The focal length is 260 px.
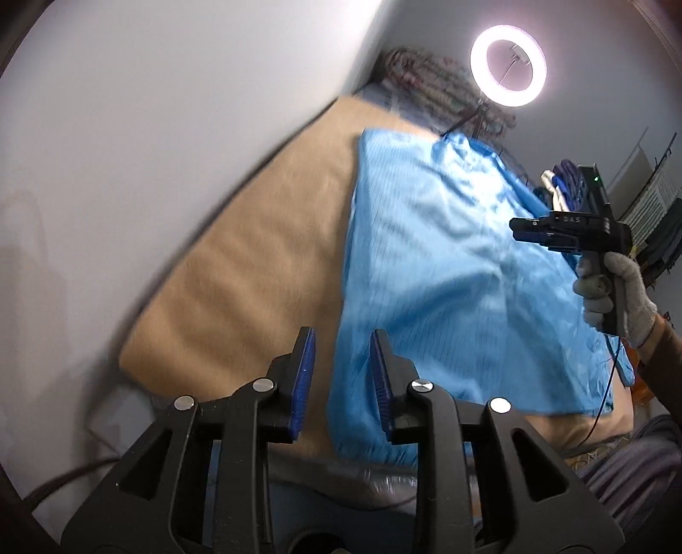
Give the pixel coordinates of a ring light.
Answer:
[508,65]

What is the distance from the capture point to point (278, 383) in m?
0.080

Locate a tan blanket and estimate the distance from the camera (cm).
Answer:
(256,273), 19.8 cm

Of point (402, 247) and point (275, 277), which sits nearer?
point (275, 277)

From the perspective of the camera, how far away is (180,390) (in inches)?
4.96

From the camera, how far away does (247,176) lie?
29.4 cm

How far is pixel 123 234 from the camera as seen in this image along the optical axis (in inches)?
4.69

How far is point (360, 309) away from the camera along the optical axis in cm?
19.1

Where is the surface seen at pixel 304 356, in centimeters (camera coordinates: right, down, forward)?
(-1.4, 3.3, 9.6)

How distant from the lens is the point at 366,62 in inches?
28.03

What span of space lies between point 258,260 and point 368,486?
18.8 centimetres

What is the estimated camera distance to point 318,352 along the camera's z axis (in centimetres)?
17.9

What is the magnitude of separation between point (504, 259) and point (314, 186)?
29.2 cm

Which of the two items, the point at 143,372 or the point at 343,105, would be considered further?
the point at 343,105

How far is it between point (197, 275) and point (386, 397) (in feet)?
0.525

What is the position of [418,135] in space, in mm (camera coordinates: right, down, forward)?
(193, -339, 580)

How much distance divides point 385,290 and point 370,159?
0.235 m

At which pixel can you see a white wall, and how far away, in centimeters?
(149,128), 10.3 centimeters

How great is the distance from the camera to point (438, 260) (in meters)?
0.258

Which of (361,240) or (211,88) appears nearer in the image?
(211,88)

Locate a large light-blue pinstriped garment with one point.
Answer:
(448,273)
